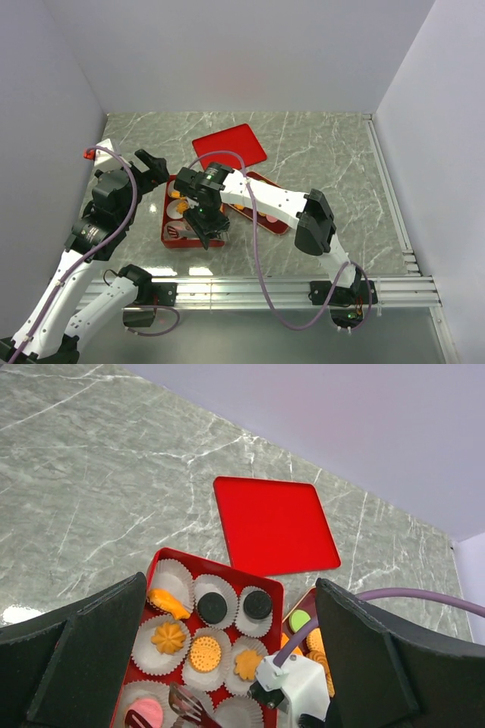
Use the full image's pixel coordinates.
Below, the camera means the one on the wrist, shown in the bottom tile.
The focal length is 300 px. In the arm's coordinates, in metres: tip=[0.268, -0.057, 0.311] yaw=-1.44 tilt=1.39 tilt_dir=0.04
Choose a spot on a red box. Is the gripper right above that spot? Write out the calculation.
Red box: at (162, 554)
Spot straight below the gripper: (133, 654)
Offset right in the picture ≈ 0.009 m
Offset up in the picture ≈ 0.128 m
Picture right, in the arm's axes = (cos(yaw), sin(yaw)) = (cos(-1.44), sin(-1.44)) = (0.130, -0.991)
Picture up, in the arm's axes = (-sin(yaw), cos(yaw)) = (0.991, 0.130)
Move = offset right × picture right + offset up × picture up = 0.009 × (0.130, -0.991) + 0.128 × (0.991, 0.130) = (0.128, 0.008) m
Goal = tip + move = (0.268, -0.057) + (0.128, 0.008) = (0.396, -0.049) m
Distance to move = √(0.128² + 0.008²) = 0.128 m
Lined up (within 0.02 m)? 0.128 ≥ 0.02, so no
